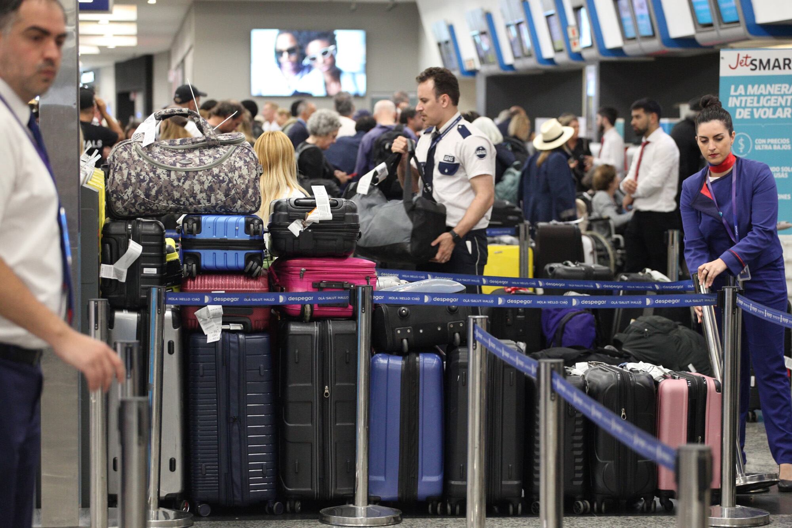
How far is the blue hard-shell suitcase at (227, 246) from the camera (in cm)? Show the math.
Opposite edges: (180, 246), (265, 246)
Physical size ≈ 33.6 cm
Size in the image = 265 − 180 = 85 px
Focal length ≈ 2030 px
Depth = focal length × physical size / size in the image = 2030 × 33.6 / 85 = 802.4 cm
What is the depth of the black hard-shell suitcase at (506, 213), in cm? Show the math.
Opposite edges: (489, 219), (523, 219)
Physical size ≈ 25.7 cm
Size in the image = 523 − 489 = 34 px
Depth = focal length × physical size / size in the image = 2030 × 25.7 / 34 = 1534.4 cm
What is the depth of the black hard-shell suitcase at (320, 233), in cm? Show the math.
Opposite edges: (267, 226), (359, 228)
Physical size ≈ 37.6 cm
Size in the image = √((359 − 267)² + (228 − 226)²) = 92 px
Depth = focal length × physical size / size in the image = 2030 × 37.6 / 92 = 829.7 cm
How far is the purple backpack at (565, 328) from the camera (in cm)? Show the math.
Opposite edges: (542, 327), (595, 327)
Physical size ≈ 31.1 cm
Size in the image = 595 − 542 = 53 px
Depth = focal length × physical size / size in the image = 2030 × 31.1 / 53 = 1191.2 cm
